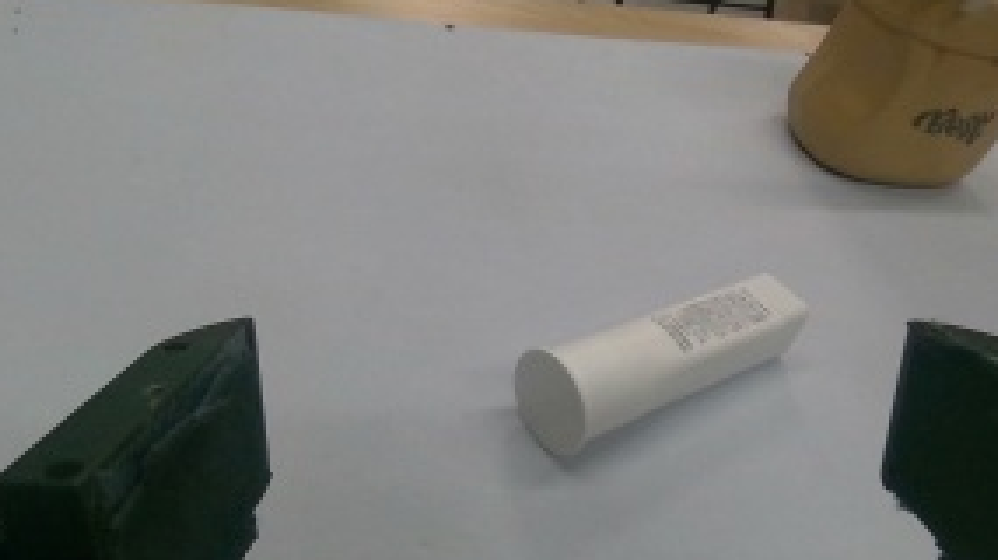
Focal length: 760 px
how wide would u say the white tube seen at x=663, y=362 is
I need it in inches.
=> 0.9 inches.
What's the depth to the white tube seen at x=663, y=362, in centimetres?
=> 19.0 centimetres.
